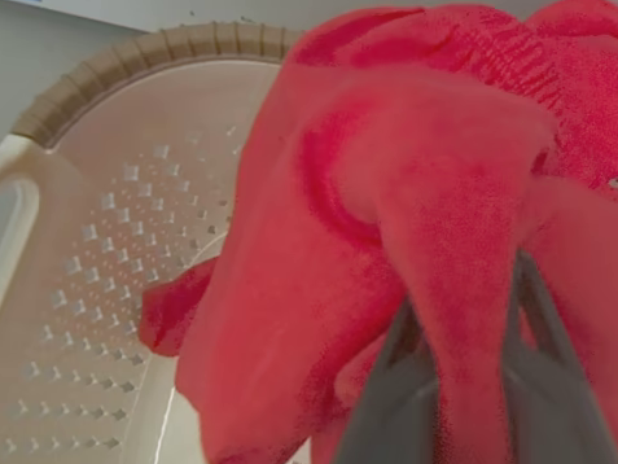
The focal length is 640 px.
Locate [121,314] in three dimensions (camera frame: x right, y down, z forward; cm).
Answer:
(-8.1, 3.7, 31.8)

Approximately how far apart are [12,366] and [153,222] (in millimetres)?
84

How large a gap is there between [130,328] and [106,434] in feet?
0.161

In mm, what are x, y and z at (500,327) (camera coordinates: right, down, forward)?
(24, 12, 78)

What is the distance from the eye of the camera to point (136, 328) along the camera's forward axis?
1.104ft

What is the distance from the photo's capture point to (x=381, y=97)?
0.112 meters

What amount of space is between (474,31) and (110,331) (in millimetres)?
221

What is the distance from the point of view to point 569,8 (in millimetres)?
215

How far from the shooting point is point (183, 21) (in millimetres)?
351

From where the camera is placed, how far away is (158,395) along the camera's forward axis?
348mm

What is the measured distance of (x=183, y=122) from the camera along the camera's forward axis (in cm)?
26.7

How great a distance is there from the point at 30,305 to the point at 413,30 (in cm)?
16.8

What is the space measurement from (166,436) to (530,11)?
26.8cm

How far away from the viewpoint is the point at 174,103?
25.5cm

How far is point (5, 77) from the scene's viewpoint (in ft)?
1.335

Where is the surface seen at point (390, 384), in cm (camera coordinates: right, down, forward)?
(0.9, 1.8, 7.5)

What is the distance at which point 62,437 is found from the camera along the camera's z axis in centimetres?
29.2
